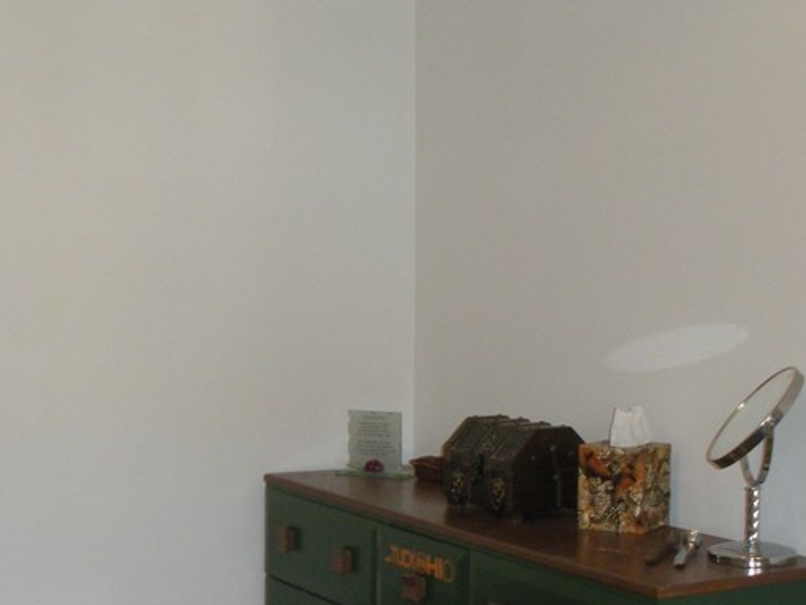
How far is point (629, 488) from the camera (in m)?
2.96
